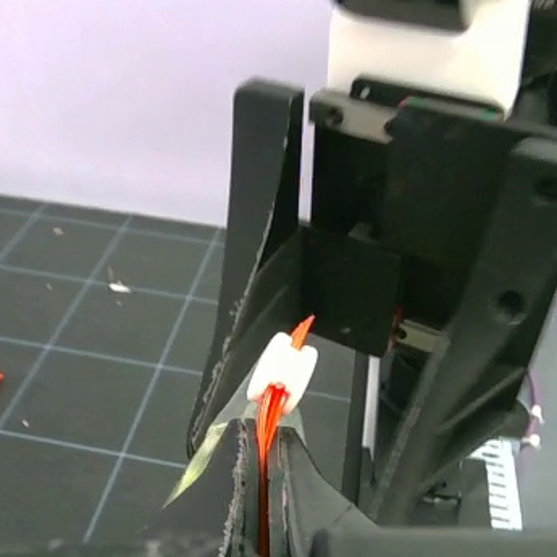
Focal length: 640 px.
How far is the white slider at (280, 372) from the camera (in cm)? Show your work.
Real size ≈ 1.1 cm
Opposite edges: (258, 362), (306, 385)
Size in the image = √((306 - 258)² + (385 - 362)²) = 53 px
Depth = focal length · real size / size in the image = 640 · 1.1 / 53 = 13.3 cm
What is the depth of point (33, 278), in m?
0.67
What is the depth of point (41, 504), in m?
0.47
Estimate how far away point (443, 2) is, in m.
0.17
